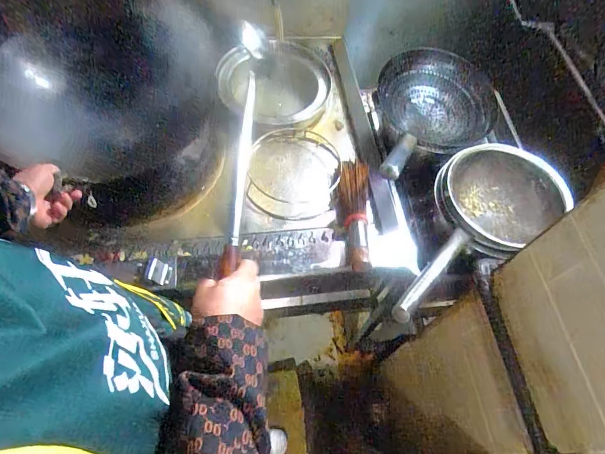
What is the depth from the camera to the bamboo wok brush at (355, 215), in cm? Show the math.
Edge pixels: (352, 161), (352, 269)
True size across the view ≈ 24.0 cm
Size in pixels = 269 - 161 = 108 px
Focal length ≈ 410 px
Depth = focal length × true size / size in pixels = 410 × 24.0 / 108 = 91.1 cm
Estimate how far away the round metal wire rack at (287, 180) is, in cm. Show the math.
Edge pixels: (247, 174), (339, 174)
True size across the view ≈ 21.8 cm
Size in pixels = 339 - 247 = 92 px
Depth = focal length × true size / size in pixels = 410 × 21.8 / 92 = 97.2 cm
